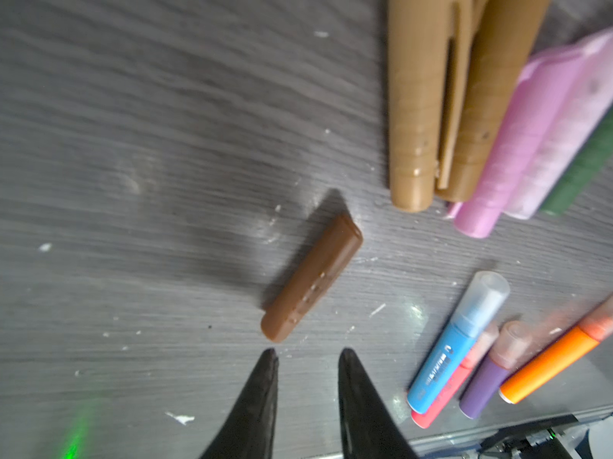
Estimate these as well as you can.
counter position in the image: (89, 199)
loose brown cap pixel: (310, 281)
